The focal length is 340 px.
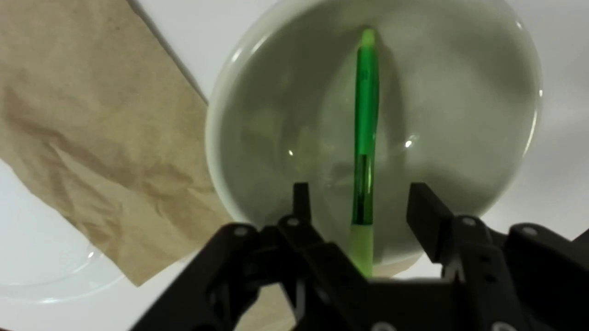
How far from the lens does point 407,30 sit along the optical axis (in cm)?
14.2

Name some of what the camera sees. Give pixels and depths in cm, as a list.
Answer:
- white bowl (441,91): 15.8 cm
- green pen (366,101): 15.3 cm

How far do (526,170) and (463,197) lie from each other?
10.4cm

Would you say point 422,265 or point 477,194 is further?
point 422,265

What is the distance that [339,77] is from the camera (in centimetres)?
17.0

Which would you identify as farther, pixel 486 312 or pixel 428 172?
pixel 428 172

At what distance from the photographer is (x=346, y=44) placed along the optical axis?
15.5cm

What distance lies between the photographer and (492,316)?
0.238 ft

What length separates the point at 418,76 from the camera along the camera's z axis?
0.160 m

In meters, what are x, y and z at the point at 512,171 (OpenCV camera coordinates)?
(0.091, 0.002, 0.144)

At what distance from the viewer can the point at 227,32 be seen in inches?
6.53

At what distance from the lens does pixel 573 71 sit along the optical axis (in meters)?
0.194

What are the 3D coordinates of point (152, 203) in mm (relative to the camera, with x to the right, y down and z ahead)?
(-85, 21, 198)

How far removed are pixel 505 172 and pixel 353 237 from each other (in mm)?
73

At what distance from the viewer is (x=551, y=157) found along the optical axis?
0.747 ft

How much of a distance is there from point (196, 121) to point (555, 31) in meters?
0.199

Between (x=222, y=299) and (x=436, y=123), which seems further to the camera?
(x=436, y=123)

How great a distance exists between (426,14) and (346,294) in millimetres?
109
